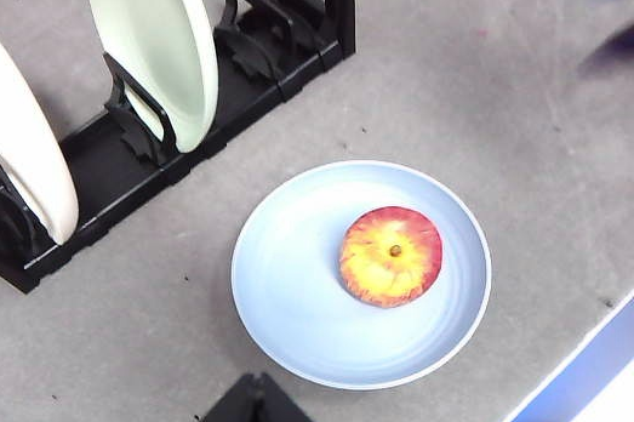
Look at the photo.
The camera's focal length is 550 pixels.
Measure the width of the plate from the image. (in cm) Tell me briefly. That'd be about 19.9 cm.
